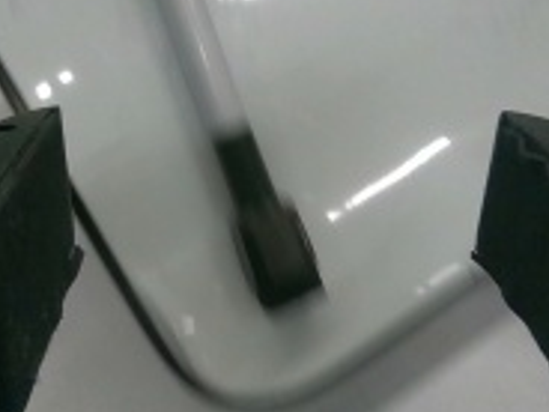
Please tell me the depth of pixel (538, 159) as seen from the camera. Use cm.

around 9.7 centimeters

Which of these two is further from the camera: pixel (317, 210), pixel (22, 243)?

pixel (317, 210)

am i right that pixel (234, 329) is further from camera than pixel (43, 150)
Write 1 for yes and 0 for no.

1

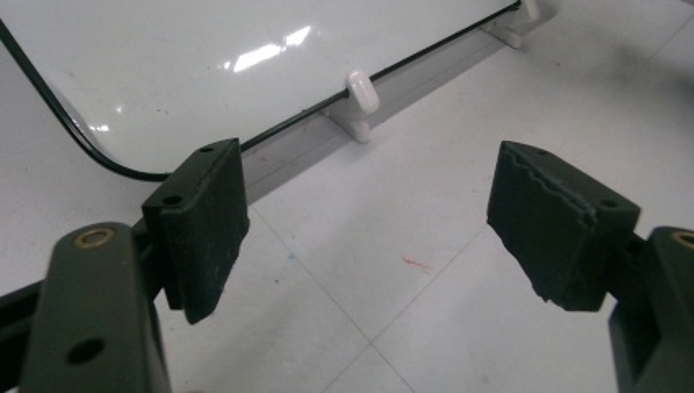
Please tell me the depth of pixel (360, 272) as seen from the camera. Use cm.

around 15.6 centimeters

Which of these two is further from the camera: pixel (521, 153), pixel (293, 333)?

pixel (293, 333)

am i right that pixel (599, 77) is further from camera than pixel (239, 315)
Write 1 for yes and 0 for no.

1

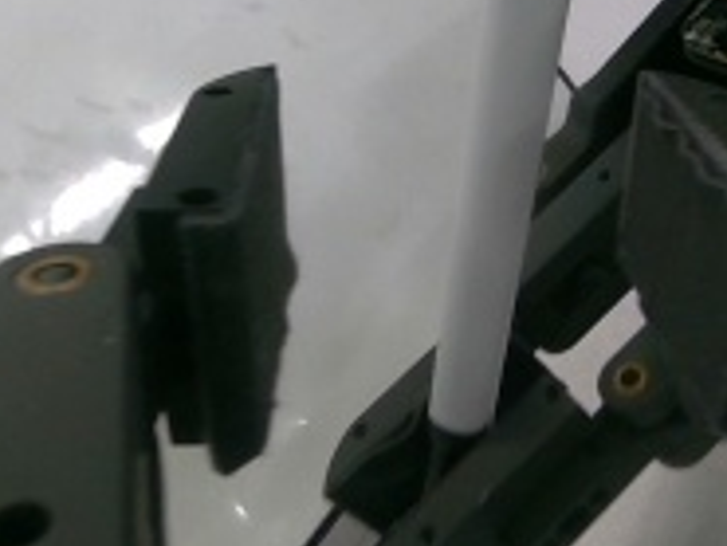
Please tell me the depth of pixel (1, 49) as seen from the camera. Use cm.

around 20.5 centimeters

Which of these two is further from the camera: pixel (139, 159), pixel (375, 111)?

pixel (375, 111)

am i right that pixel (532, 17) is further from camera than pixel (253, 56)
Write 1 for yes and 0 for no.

0

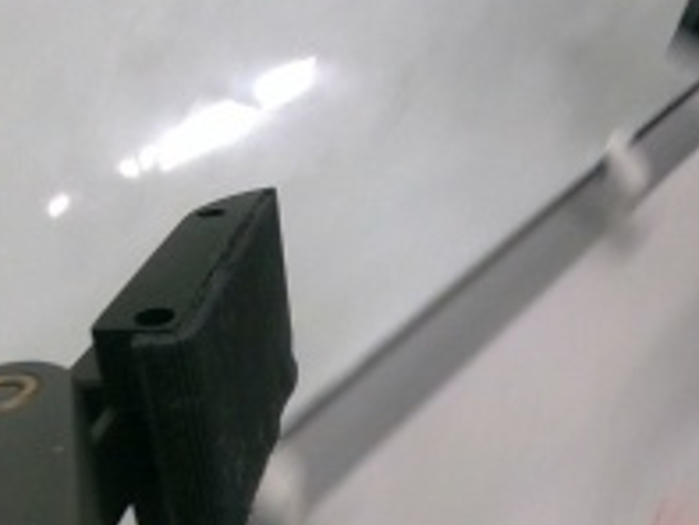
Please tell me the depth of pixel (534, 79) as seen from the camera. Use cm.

around 26.6 centimeters

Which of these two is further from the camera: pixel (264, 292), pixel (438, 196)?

pixel (438, 196)

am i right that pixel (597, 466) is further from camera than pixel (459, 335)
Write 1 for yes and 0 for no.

0

